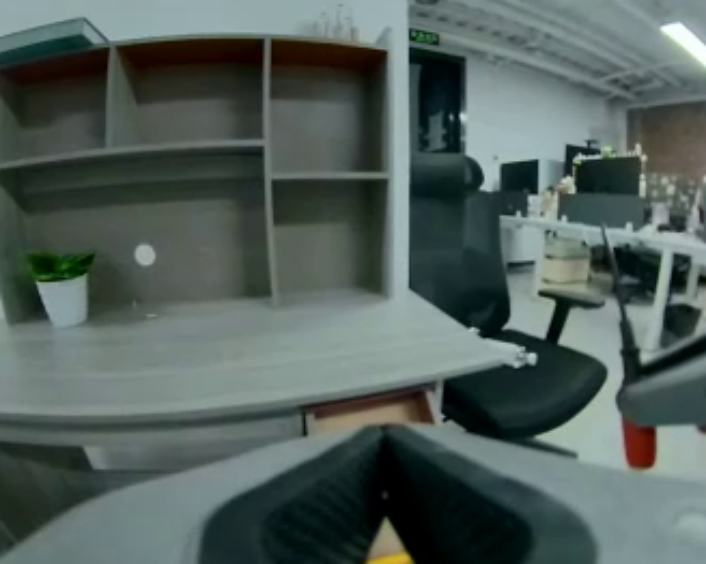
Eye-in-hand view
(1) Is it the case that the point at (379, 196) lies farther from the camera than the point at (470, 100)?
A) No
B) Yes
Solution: A)
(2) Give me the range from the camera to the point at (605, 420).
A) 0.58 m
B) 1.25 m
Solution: B)
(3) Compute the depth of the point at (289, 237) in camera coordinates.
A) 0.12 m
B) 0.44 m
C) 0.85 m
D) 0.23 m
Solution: C)
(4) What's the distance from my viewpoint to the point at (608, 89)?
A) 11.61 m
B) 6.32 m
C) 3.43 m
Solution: C)
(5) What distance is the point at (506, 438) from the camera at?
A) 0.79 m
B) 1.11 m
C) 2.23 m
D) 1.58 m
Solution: A)
